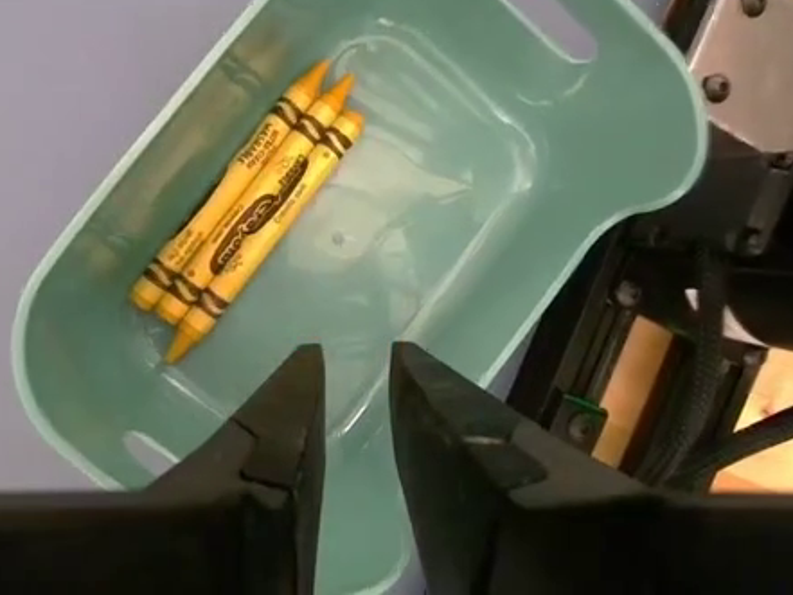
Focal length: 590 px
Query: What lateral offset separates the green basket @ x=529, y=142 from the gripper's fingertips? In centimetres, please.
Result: Just about 5.8 centimetres to the right.
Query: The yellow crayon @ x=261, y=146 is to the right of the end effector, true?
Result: no
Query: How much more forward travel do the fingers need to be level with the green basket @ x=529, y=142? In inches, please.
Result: I'd say 3.6 inches.
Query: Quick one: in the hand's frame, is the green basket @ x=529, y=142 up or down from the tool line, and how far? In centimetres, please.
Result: The gripper's vertical error to the green basket @ x=529, y=142, expressed in its own frame, is 2.8 centimetres up.
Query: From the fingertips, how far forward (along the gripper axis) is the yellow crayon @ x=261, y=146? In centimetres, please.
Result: Still 8.0 centimetres.
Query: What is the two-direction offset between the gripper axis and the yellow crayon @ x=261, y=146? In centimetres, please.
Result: Move 2.6 centimetres to the left and 2.8 centimetres up.
